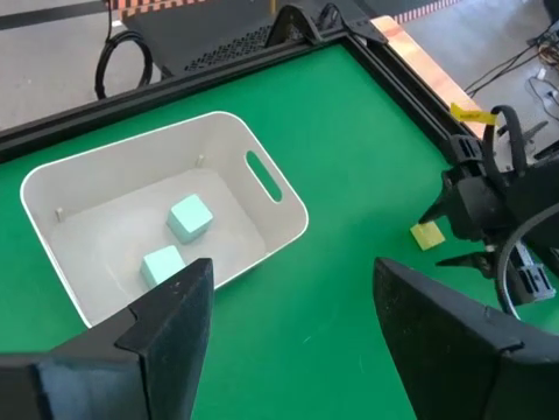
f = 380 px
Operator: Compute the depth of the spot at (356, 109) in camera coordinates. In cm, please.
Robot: The distance from the camera to the spot at (356, 109) is 56.2 centimetres.
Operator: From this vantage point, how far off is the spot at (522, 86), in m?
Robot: In camera coordinates, the spot at (522, 86) has a depth of 2.854 metres.
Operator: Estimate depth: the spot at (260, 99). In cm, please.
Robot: In camera coordinates, the spot at (260, 99) has a depth of 49.4 centimetres.
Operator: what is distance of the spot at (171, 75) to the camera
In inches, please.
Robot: Looking through the camera, the spot at (171, 75) is about 58.2 inches away.
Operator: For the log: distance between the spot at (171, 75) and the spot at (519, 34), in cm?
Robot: The spot at (171, 75) and the spot at (519, 34) sit about 312.0 centimetres from each other.
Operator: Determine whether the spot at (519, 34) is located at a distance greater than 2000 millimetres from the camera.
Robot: yep
